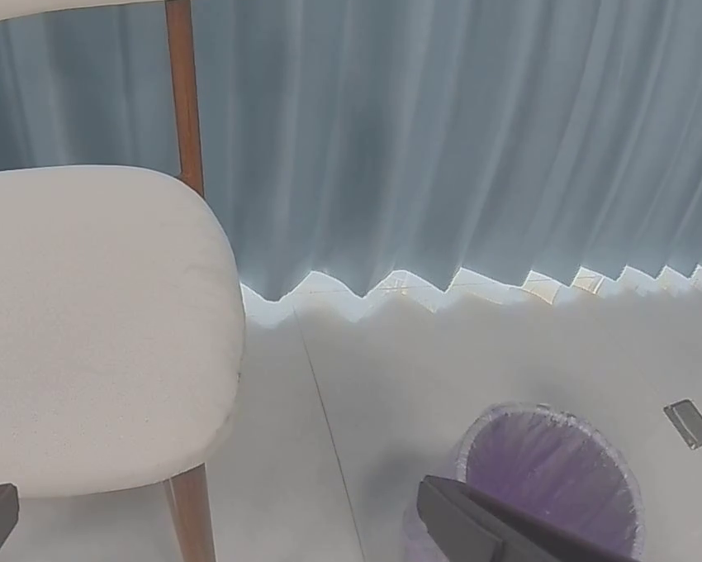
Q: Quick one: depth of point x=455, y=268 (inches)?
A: 40.4 inches
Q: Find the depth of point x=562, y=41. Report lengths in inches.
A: 31.5 inches
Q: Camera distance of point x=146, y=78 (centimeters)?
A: 59.6 centimeters
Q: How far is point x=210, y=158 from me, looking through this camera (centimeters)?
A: 71.0 centimeters
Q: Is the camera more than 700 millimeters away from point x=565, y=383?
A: yes
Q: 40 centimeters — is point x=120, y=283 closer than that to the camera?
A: yes
